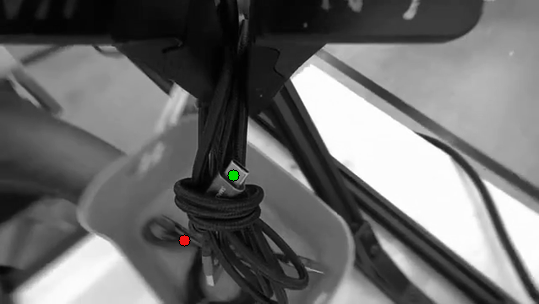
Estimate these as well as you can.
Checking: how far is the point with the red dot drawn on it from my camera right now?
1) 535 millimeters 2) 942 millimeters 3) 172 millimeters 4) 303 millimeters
4
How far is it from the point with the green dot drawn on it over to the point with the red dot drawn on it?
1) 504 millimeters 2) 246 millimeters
2
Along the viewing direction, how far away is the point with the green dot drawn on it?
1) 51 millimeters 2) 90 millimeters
2
